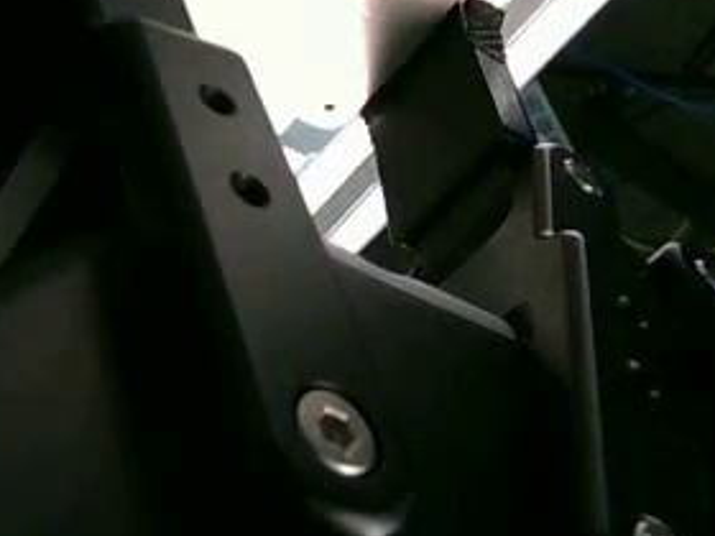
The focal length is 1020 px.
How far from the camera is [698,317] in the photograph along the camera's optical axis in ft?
0.412

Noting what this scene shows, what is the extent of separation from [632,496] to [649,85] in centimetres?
126.9

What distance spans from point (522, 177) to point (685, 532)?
0.193 feet

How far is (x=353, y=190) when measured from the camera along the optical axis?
12.70 inches

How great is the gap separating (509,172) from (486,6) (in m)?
0.038

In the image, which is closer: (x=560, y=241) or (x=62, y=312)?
(x=62, y=312)

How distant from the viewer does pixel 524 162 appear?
13.9cm

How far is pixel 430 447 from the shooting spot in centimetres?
8.6

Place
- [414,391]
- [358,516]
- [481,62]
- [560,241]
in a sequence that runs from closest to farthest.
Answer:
[358,516] → [414,391] → [560,241] → [481,62]

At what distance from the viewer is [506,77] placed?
0.152 meters

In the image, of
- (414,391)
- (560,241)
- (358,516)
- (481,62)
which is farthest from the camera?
(481,62)

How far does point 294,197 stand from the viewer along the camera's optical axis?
0.288 ft

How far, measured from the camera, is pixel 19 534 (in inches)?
2.40

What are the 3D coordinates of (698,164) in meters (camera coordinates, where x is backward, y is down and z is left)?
(-1.432, -0.143, -0.455)

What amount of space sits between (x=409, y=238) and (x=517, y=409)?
0.192ft

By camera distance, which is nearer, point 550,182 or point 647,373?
point 647,373

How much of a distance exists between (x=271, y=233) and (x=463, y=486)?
0.084 feet

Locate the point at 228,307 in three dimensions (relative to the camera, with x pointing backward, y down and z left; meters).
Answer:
(-0.073, 0.003, 0.009)

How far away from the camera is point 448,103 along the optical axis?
15.3cm

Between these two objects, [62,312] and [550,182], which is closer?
[62,312]

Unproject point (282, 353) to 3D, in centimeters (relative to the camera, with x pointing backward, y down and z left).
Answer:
(-7.2, 0.6, 0.5)

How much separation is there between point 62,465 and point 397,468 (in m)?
0.023

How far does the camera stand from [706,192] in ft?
4.826
